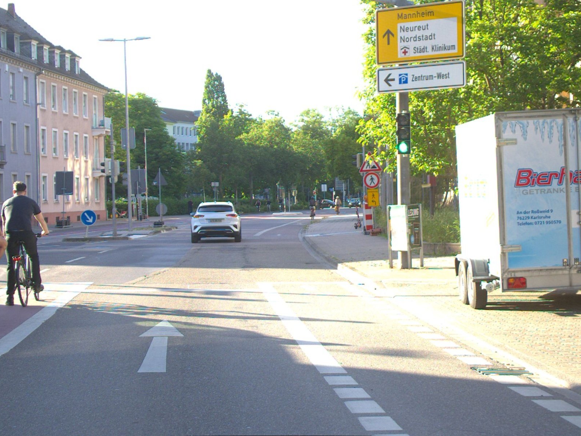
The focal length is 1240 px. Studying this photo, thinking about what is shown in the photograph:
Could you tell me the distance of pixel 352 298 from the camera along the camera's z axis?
20.0 metres

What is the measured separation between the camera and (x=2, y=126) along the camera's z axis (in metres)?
79.2

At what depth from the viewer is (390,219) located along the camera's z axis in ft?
147

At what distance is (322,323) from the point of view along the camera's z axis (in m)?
16.1

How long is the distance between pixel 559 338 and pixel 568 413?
15.1ft

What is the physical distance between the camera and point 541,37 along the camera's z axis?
28.8 m

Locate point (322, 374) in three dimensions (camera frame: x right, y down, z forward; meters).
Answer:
(0.30, 1.42, 11.40)

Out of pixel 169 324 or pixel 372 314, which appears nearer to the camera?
pixel 169 324

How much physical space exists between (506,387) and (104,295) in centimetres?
1118

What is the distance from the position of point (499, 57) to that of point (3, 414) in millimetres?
19837

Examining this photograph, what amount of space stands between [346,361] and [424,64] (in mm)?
12900

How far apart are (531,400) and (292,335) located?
486 cm

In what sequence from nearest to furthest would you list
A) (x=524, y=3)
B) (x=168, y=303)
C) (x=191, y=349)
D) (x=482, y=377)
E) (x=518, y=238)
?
(x=482, y=377)
(x=191, y=349)
(x=518, y=238)
(x=168, y=303)
(x=524, y=3)

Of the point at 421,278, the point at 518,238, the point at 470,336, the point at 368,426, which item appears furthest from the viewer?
the point at 421,278

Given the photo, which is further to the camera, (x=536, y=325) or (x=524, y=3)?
(x=524, y=3)

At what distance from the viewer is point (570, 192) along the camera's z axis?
51.1 feet

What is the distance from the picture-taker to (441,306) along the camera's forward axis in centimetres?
1796

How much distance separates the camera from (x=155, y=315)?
1703 centimetres

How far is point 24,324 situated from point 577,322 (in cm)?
693

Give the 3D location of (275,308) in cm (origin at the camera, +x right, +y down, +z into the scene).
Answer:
(-23, 132, 1823)

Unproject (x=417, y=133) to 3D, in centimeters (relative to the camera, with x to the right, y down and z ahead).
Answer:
(309, -204, 3035)

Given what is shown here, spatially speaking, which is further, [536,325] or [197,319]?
[197,319]

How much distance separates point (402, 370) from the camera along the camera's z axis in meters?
11.7
